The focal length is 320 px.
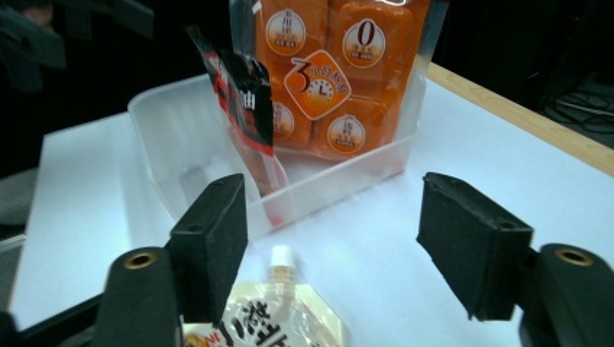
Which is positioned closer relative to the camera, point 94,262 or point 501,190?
point 94,262

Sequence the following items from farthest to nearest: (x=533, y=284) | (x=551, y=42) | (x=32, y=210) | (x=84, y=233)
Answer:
(x=551, y=42), (x=32, y=210), (x=84, y=233), (x=533, y=284)

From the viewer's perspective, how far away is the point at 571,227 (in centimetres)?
25.5

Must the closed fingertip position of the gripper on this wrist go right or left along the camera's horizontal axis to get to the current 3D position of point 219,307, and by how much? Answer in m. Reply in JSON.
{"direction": "left", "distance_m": 0.030}

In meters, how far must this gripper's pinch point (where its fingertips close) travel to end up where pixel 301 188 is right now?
0.132

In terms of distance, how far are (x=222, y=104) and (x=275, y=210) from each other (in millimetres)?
101

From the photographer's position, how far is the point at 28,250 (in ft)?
0.905

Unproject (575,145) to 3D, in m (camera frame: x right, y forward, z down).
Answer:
(0.303, 0.350, -0.033)

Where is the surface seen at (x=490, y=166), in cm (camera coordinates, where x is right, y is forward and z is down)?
(18.5, 31.3, -0.8)

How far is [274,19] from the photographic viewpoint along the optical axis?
0.265 meters

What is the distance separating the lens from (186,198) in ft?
1.020

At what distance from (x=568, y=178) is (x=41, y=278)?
47.3cm

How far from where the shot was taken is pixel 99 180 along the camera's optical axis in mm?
338

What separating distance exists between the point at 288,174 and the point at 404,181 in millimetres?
116

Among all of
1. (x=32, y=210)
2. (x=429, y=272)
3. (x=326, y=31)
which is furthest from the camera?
(x=32, y=210)

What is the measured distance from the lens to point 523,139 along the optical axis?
0.342 m

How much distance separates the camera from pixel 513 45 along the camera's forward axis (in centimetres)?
135.0

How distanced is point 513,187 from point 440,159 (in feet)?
0.227

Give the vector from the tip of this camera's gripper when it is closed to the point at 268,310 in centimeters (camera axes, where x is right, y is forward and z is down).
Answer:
(-3.4, 10.1, 8.4)

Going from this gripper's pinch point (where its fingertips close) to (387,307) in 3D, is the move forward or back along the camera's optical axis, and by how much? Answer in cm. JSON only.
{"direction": "forward", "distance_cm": 10.7}

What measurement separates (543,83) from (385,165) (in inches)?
59.56

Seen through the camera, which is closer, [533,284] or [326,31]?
[533,284]

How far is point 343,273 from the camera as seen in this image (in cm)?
23.9

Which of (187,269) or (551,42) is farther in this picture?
(551,42)

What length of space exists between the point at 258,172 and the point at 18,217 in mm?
1462

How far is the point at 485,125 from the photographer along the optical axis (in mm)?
365

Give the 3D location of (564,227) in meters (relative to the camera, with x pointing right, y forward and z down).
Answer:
(0.212, 0.256, 0.044)
